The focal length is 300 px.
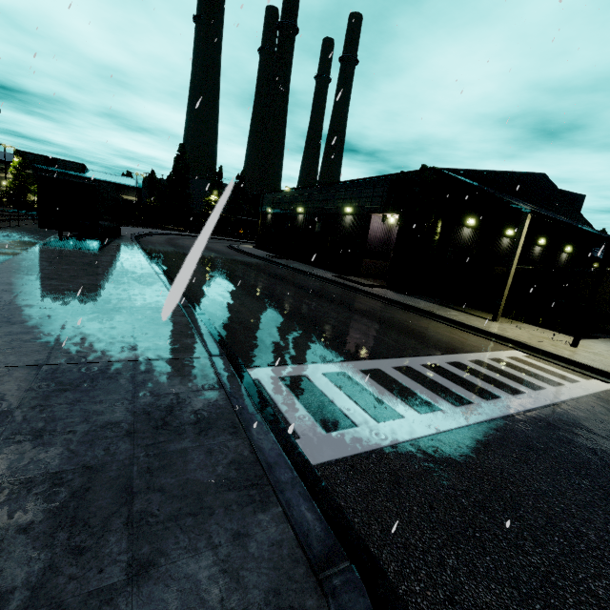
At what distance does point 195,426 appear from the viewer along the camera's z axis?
12.8 feet

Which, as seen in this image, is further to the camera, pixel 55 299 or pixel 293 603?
pixel 55 299

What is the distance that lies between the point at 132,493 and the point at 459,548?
10.8ft

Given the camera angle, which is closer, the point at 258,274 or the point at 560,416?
the point at 560,416

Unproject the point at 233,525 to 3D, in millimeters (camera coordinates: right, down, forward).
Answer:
(-627, 1947, 2691)

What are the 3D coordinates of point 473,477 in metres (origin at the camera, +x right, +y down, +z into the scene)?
(2.32, 2.37, 4.21)

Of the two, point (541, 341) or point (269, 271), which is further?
point (269, 271)

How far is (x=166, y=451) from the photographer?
3.42 meters

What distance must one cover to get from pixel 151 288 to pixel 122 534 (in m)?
9.49

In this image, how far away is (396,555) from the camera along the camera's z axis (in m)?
2.94

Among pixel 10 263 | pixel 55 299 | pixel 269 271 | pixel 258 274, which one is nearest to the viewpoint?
pixel 55 299

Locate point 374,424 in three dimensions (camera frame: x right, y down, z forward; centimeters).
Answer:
(115, 199, 508)

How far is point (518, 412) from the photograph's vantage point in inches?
252

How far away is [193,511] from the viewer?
2764mm

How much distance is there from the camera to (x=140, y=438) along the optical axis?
3541 millimetres

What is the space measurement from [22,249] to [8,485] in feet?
64.9

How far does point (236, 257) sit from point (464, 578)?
2877 cm

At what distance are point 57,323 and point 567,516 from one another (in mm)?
9125

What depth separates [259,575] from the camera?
7.66 ft

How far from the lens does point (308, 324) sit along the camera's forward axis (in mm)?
10383

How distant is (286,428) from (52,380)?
343 cm

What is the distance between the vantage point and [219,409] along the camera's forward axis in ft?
14.3

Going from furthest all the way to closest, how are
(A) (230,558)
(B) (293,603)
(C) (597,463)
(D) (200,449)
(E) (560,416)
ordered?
1. (E) (560,416)
2. (C) (597,463)
3. (D) (200,449)
4. (A) (230,558)
5. (B) (293,603)
